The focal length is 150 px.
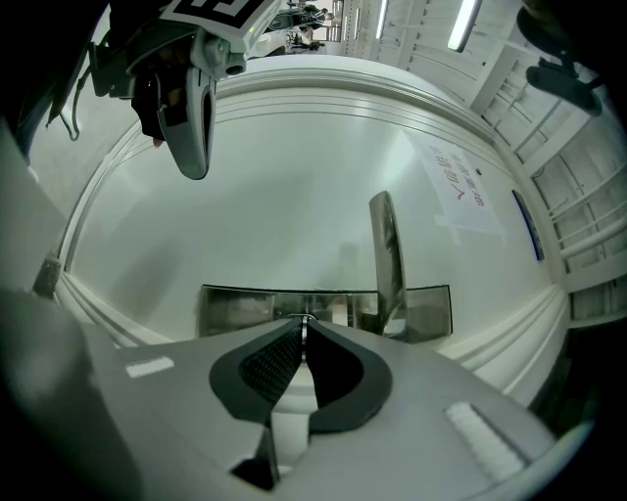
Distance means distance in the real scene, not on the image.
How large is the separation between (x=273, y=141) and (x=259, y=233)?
0.689ft

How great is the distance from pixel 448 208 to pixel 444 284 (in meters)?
0.146

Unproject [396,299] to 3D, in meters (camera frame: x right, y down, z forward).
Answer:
(0.061, 0.038, 0.095)

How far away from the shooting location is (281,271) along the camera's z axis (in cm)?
16.9

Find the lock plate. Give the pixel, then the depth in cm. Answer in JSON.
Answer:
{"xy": [235, 311], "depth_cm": 14.7}

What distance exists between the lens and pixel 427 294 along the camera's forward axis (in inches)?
6.19

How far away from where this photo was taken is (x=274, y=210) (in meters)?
0.199

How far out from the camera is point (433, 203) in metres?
0.213

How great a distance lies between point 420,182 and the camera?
0.748 ft

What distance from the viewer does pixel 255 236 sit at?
185 mm

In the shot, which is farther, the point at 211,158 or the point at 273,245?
the point at 211,158

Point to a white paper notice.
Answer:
(460, 185)

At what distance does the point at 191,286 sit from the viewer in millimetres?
158

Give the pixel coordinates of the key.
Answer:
(307, 317)

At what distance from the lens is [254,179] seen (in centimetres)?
22.0

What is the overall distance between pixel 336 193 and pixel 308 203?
0.152ft

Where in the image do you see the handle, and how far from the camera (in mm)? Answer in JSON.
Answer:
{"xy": [385, 250], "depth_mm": 112}

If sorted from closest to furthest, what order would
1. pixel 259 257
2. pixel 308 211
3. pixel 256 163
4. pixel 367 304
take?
pixel 367 304 → pixel 259 257 → pixel 308 211 → pixel 256 163

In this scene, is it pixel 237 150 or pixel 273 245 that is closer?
pixel 273 245

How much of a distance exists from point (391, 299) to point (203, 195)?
0.972 ft

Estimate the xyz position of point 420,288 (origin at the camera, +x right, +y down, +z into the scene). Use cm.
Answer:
(13.9, 5.2, 16.1)
